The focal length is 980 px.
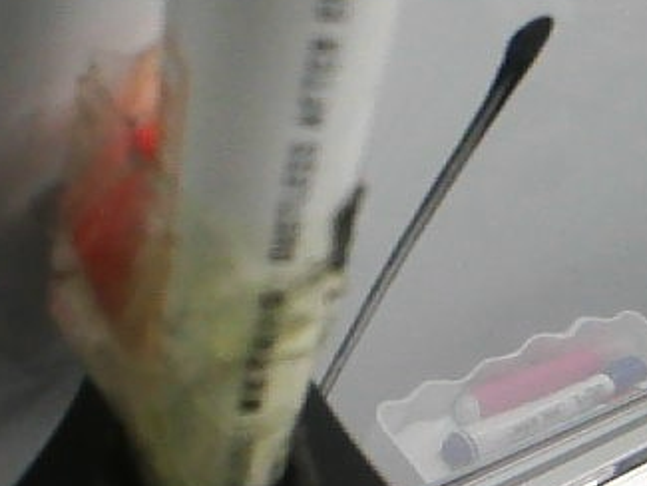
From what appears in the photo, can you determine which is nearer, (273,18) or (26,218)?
(273,18)

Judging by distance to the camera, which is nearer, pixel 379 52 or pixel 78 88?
pixel 379 52

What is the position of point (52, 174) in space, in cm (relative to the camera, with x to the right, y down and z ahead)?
(-4.2, -1.0, 14.9)

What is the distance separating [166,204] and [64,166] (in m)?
0.07

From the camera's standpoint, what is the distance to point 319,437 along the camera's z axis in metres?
0.10

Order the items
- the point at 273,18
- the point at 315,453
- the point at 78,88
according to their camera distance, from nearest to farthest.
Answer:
the point at 273,18 → the point at 315,453 → the point at 78,88

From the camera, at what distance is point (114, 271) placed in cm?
9.4

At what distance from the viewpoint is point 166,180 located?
3.20 inches

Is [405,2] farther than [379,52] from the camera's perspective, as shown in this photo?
Yes

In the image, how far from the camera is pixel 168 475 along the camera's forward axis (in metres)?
0.09

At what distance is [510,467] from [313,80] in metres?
0.23

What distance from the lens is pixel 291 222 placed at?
3.12 inches

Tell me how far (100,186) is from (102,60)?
0.04 m

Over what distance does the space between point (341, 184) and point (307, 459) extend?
27mm

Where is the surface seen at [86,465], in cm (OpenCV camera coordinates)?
(-2.1, 2.0, 8.7)

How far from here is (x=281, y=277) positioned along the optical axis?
0.08 meters

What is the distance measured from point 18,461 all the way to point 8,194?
0.04m

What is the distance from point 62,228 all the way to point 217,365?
0.098 ft

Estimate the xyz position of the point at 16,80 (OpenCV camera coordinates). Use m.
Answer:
(-0.045, -0.023, 0.138)

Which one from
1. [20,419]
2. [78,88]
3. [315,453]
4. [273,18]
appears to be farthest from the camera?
[20,419]

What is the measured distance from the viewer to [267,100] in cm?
7.5

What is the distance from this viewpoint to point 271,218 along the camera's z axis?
0.08 metres

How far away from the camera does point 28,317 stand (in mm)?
170
